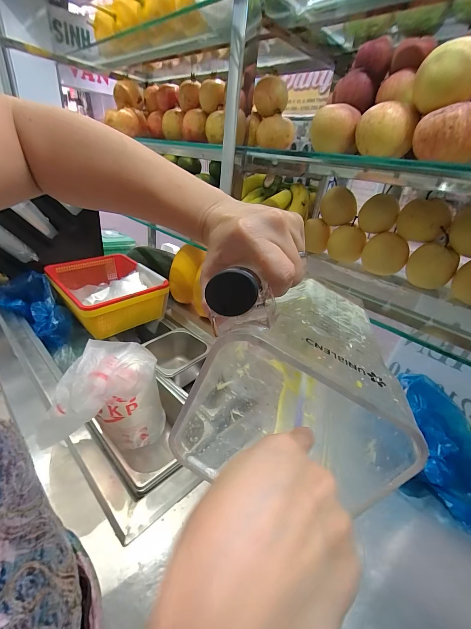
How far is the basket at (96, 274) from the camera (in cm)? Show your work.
Opposite edges: (50, 283), (168, 283)
True size ≈ 39.0 cm
Apparent size = 168 − 50 = 118 px
Focal length ≈ 280 px
Depth = focal length × true size ÷ apparent size = 280 × 39.0 ÷ 118 = 92.5 cm
